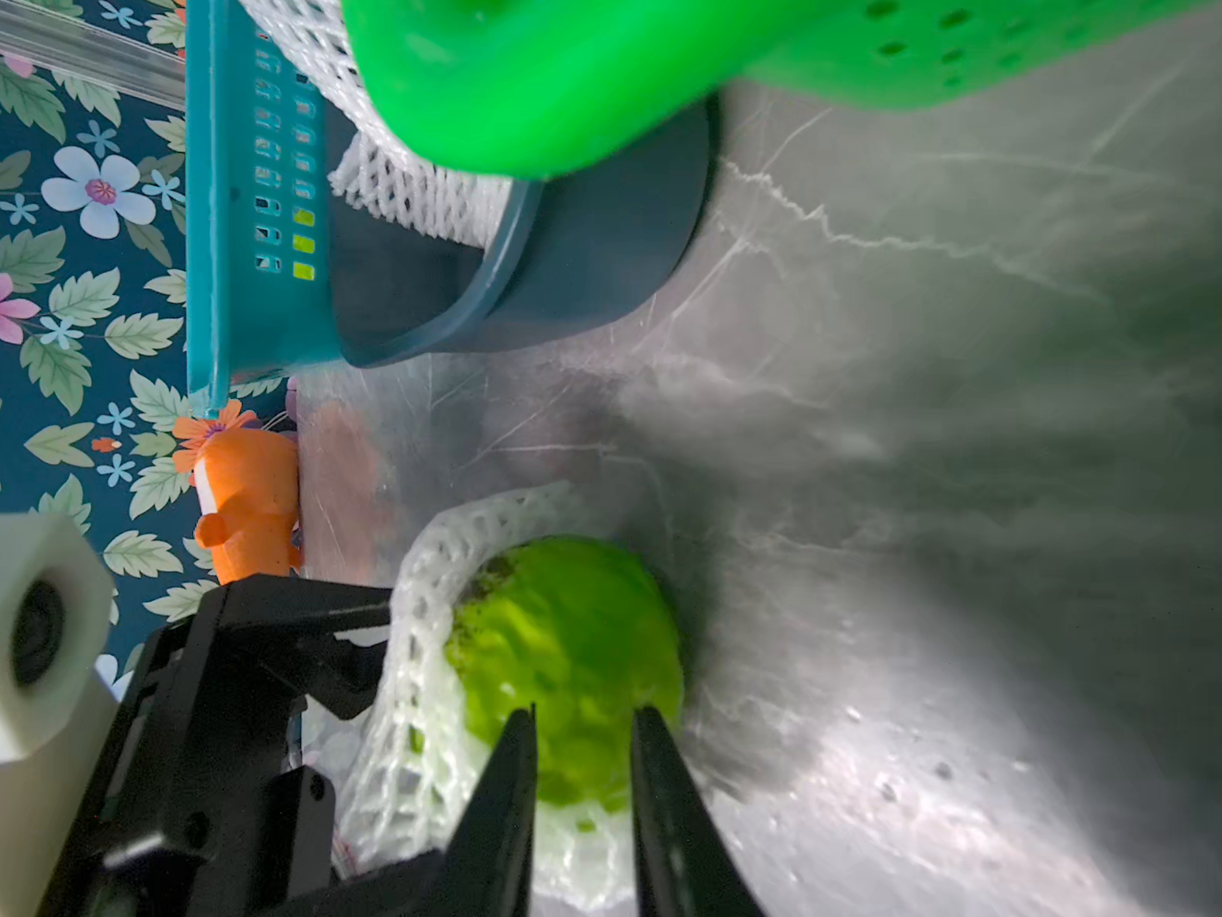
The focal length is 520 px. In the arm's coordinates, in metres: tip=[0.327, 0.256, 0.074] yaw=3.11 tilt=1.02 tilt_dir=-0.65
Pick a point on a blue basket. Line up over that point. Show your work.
Blue basket: pixel (262, 327)
Going straight down, the gripper lands at: (774, 662)
Error right in the picture ~ -0.155 m
Error up in the picture ~ 0.096 m
Picture right, in the arm's axes = (cos(yaw), sin(yaw)) = (cos(3.11), sin(3.11)) = (-1.000, 0.032)
Picture up, in the arm's axes = (-sin(yaw), cos(yaw)) = (-0.032, -1.000)
Move = error right * picture right + error up * picture up = -0.155 * (-1.000, 0.032) + 0.096 * (-0.032, -1.000) = (0.152, -0.101) m
Goal = tip + move = (0.327, 0.256) + (0.152, -0.101) = (0.479, 0.155) m
Length of the move = sqrt(0.152**2 + (-0.101)**2) = 0.182 m
Already lined up (within 0.02 m)? 0.182 >= 0.02, so no
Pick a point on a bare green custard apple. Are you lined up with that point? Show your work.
Bare green custard apple: pixel (562, 640)
Going straight down, the gripper lands at: (774, 662)
Error right in the picture ~ -0.020 m
Error up in the picture ~ 0.008 m
Picture right, in the arm's axes = (cos(yaw), sin(yaw)) = (cos(3.11), sin(3.11)) = (-1.000, 0.032)
Picture up, in the arm's axes = (-sin(yaw), cos(yaw)) = (-0.032, -1.000)
Move = error right * picture right + error up * picture up = -0.020 * (-1.000, 0.032) + 0.008 * (-0.032, -1.000) = (0.020, -0.009) m
Goal = tip + move = (0.327, 0.256) + (0.020, -0.009) = (0.347, 0.247) m
Length of the move = sqrt(0.020**2 + (-0.009)**2) = 0.022 m
Lined up (within 0.02 m)? 0.022 >= 0.02, so no
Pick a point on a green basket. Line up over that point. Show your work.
Green basket: pixel (448, 61)
Going straight down, the gripper lands at: (774, 662)
Error right in the picture ~ 0.017 m (as if seen from straight overhead; perspective puts the point's pixel left of the landing spot)
Error up in the picture ~ 0.094 m
Picture right, in the arm's axes = (cos(yaw), sin(yaw)) = (cos(3.11), sin(3.11)) = (-1.000, 0.032)
Picture up, in the arm's axes = (-sin(yaw), cos(yaw)) = (-0.032, -1.000)
Move = error right * picture right + error up * picture up = 0.017 * (-1.000, 0.032) + 0.094 * (-0.032, -1.000) = (-0.020, -0.093) m
Goal = tip + move = (0.327, 0.256) + (-0.020, -0.093) = (0.307, 0.163) m
Length of the move = sqrt((-0.020)**2 + (-0.093)**2) = 0.095 m
Already lined up (within 0.02 m)? 0.095 >= 0.02, so no
